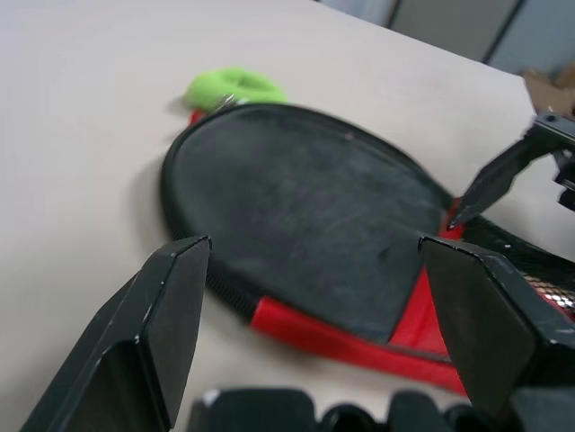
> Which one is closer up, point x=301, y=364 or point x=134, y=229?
point x=301, y=364
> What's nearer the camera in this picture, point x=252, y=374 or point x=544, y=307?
point x=544, y=307
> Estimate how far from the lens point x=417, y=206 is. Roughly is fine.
~9 in
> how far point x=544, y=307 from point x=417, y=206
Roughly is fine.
~7 in
